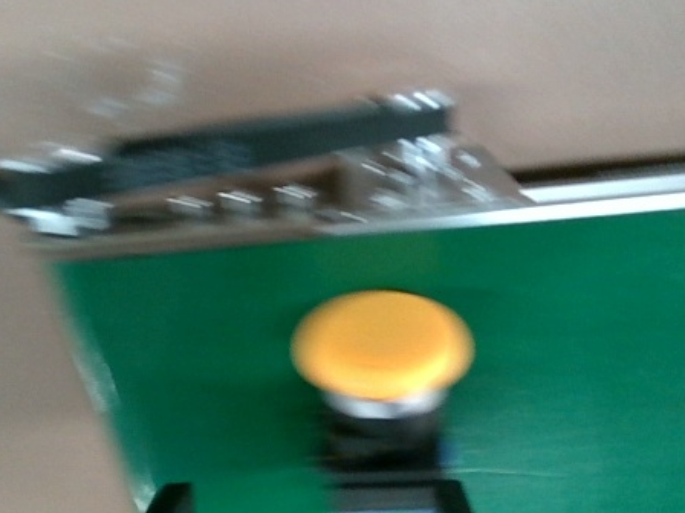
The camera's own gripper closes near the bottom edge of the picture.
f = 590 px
| the yellow-orange button seen at 381,354 left or right of hand | right |
| wrist cam up-down from the gripper axis to the yellow-orange button seen at 381,354 | up 0.044 metres |
